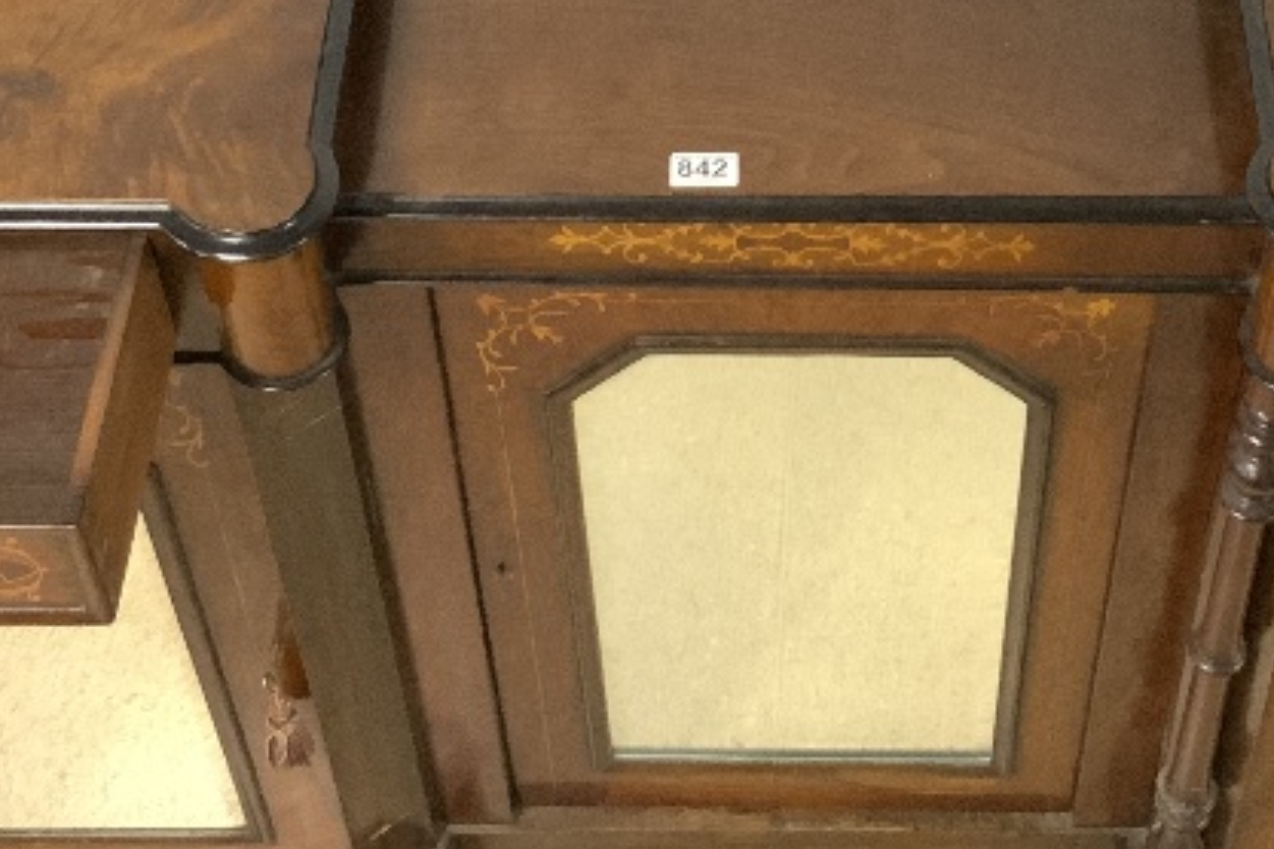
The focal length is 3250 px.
The width across the mirror glass located at <801, 554> works out to 1 ft.
The distance between the camera and the turned wooden column located at <1226, 593> comes out to 6 ft.
